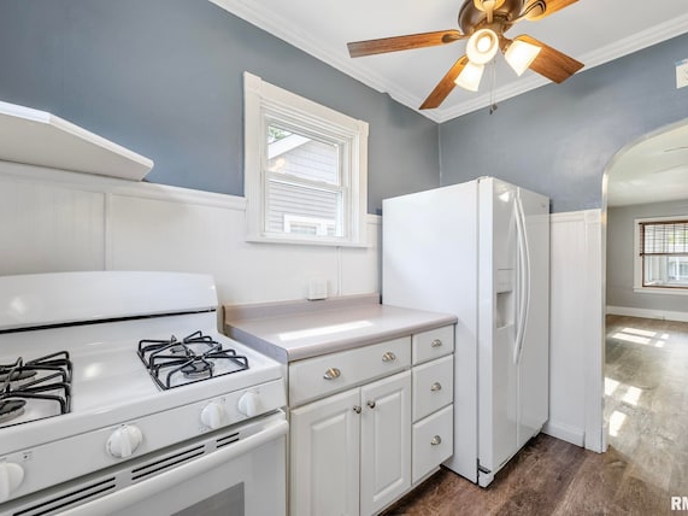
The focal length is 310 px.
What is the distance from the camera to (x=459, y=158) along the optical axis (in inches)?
107

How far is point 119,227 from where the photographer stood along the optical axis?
1.30 m

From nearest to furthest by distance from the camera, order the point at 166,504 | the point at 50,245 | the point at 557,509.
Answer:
the point at 166,504 → the point at 50,245 → the point at 557,509

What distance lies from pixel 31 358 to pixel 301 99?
1722mm

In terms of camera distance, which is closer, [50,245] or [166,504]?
[166,504]

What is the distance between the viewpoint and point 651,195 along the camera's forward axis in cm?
578

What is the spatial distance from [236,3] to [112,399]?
6.14 feet

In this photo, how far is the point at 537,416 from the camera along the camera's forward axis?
2017 millimetres

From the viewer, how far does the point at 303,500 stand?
111 centimetres

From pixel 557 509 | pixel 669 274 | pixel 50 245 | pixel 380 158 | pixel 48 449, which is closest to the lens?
pixel 48 449

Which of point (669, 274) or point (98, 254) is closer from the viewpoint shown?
point (98, 254)

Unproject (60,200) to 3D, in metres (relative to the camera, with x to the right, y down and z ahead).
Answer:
(-1.10, -0.22, 1.18)

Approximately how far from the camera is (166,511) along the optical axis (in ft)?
2.35

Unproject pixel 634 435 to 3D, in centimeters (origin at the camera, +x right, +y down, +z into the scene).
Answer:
(200, 122, 212)

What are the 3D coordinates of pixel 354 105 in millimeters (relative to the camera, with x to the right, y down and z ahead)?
(76, -1078, 2168)

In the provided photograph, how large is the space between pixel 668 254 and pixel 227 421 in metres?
8.98

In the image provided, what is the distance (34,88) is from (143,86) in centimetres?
37

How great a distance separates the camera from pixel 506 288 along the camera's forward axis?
172cm

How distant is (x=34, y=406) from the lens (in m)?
0.67

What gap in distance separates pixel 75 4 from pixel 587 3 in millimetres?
2380

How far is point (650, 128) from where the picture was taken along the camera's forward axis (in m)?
1.81

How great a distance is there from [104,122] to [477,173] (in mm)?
2503

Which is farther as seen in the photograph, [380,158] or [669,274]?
[669,274]
